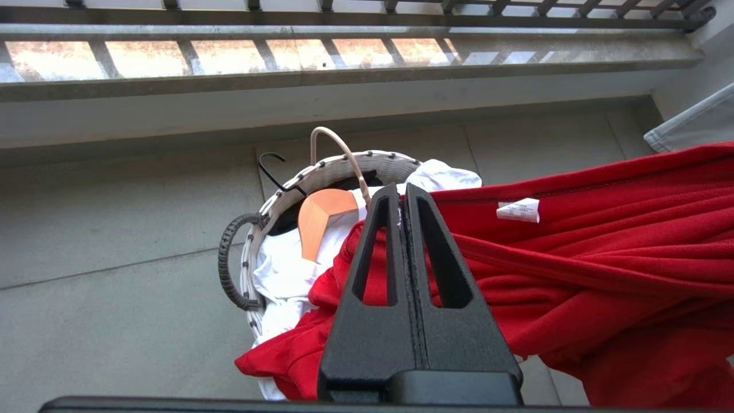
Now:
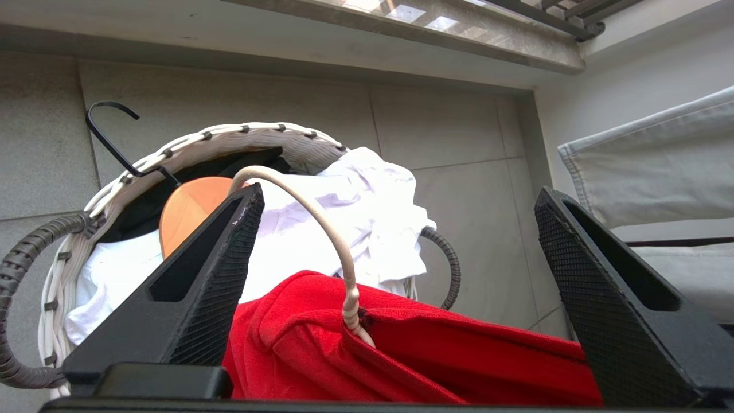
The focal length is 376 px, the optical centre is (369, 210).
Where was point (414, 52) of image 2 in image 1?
[493, 86]
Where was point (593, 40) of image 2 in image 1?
[704, 27]
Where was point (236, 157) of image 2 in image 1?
[345, 180]
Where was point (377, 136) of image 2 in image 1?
[475, 164]
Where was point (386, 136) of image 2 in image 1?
[484, 162]
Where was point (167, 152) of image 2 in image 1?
[300, 176]
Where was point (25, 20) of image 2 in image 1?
[230, 125]
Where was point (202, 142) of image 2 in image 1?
[320, 169]
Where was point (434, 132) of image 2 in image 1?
[536, 153]
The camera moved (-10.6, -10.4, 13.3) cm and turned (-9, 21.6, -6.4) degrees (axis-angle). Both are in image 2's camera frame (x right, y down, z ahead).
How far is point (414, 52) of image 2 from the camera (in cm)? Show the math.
Same point in image 1: (493, 86)
Lens distortion: small
Without the rotation = (493, 86) rotated by (9, -21.6, 6.4) degrees = (366, 33)
Disparity in x = 366 - 414 = -48 px
Pixels from centre = 366 - 369 = -3 px
Depth = (focal length * move right - pixels from centre * move ahead) / disparity = (376 * (-10.6) - (-3) * 13.3) / (-48) = (-3985.6 - (-39.9)) / (-48) = -3945.7 / (-48) = 82.2 cm
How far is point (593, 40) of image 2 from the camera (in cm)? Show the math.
Same point in image 1: (704, 27)
Lens distortion: small
Without the rotation = (704, 27) rotated by (9, -21.6, 6.4) degrees = (538, 26)
Disparity in x = 538 - 593 = -55 px
Pixels from centre = 538 - 369 = 169 px
Depth = (focal length * move right - pixels from centre * move ahead) / disparity = (376 * (-10.6) - 169 * 13.3) / (-55) = (-3985.6 - 2247.7) / (-55) = -6233.3 / (-55) = 113.3 cm
